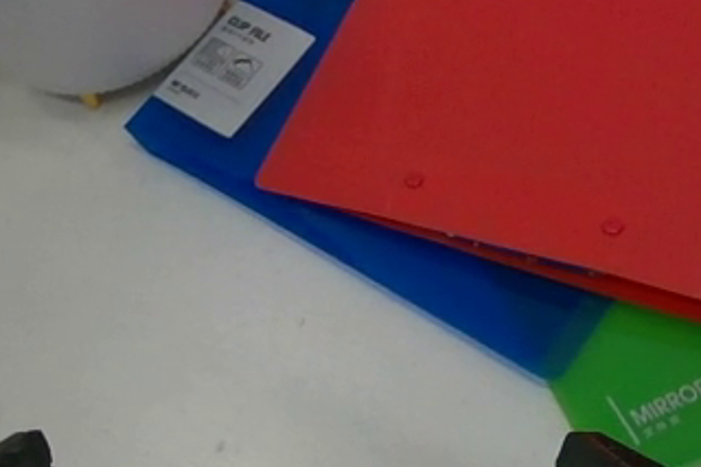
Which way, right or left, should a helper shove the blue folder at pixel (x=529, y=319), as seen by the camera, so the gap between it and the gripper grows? right
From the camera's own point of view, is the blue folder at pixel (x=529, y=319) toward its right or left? right
